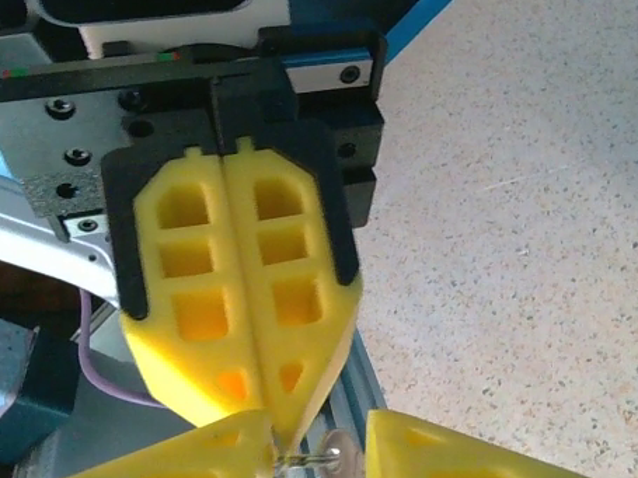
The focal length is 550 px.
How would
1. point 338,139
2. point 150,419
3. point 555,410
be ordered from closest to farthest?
1. point 338,139
2. point 555,410
3. point 150,419

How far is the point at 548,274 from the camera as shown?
1.164ft

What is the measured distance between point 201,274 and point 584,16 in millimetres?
451

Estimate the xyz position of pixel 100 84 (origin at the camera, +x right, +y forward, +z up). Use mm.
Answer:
(-50, 125, 36)

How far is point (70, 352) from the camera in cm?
80.3

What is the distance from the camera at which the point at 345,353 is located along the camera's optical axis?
120 mm

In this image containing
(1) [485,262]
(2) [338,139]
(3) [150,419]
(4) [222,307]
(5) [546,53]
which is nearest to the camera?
(4) [222,307]

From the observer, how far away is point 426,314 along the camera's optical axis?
16.10 inches

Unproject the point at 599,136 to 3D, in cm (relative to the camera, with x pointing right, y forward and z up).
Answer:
(19.4, 38.0, 7.1)

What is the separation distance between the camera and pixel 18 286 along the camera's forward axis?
1.979 meters

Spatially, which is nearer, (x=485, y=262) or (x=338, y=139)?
(x=338, y=139)

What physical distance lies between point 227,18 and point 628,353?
27.4 cm

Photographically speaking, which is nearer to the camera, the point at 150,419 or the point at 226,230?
the point at 226,230

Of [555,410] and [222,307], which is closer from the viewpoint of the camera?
[222,307]

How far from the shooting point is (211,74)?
0.130 metres

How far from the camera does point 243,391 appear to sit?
0.106m

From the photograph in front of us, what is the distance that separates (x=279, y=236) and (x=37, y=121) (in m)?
0.063

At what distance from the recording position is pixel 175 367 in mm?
105

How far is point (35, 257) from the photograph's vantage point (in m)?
0.387

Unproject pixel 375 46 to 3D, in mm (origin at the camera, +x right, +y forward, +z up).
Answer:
(15, 149, 52)

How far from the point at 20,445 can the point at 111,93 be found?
800 mm

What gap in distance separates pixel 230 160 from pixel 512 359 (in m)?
0.279

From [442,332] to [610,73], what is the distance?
225mm
